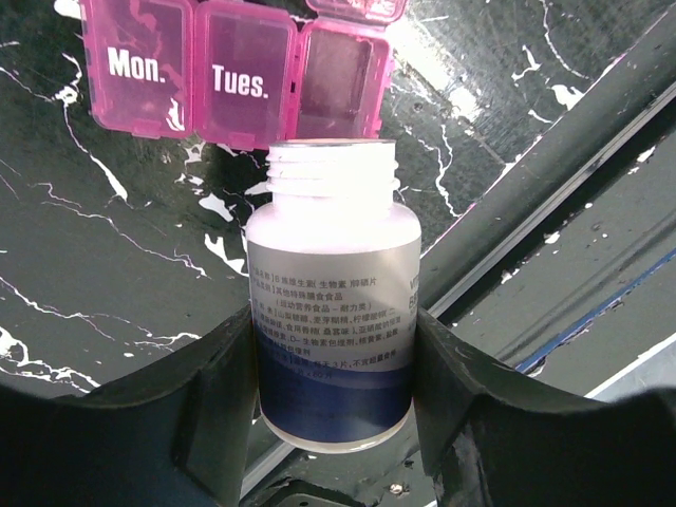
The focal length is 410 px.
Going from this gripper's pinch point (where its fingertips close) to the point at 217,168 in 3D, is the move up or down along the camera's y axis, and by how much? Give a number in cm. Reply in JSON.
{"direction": "up", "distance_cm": 5.3}

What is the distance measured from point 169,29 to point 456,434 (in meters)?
0.123

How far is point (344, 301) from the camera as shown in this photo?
0.102 metres

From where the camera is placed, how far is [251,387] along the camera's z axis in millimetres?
125

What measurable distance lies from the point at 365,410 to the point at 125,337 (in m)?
0.134

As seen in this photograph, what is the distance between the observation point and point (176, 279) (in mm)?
179

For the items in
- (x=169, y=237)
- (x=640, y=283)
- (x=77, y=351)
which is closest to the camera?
(x=169, y=237)

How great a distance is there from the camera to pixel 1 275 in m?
0.167

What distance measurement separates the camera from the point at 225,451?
9.7 cm

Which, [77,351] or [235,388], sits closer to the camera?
[235,388]

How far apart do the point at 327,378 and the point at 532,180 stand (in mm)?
138

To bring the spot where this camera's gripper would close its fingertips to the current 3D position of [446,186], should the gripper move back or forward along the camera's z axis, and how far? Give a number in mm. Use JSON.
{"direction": "forward", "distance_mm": 23}

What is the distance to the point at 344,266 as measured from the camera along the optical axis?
99 mm

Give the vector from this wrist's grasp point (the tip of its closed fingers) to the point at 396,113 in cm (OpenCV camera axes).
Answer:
(2.3, -7.3, 0.4)

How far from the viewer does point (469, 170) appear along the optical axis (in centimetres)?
17.0

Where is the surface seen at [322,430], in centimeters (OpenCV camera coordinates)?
(-0.5, 4.8, 11.3)

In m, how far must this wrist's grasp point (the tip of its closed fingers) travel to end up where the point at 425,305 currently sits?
0.084

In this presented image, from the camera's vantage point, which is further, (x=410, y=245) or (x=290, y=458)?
(x=290, y=458)

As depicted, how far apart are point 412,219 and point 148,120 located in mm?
83

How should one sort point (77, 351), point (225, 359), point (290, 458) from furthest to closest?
point (290, 458), point (77, 351), point (225, 359)

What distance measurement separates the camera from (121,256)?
17.0 cm

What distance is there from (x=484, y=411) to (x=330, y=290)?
0.045 metres

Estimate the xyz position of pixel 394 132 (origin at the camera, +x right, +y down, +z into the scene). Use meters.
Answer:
(0.021, -0.048, 0.157)

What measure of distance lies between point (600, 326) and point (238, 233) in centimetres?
20.2

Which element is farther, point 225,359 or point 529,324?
point 529,324

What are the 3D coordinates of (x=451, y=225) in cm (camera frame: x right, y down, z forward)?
(5.0, -1.4, 18.3)

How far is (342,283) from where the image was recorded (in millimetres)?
100
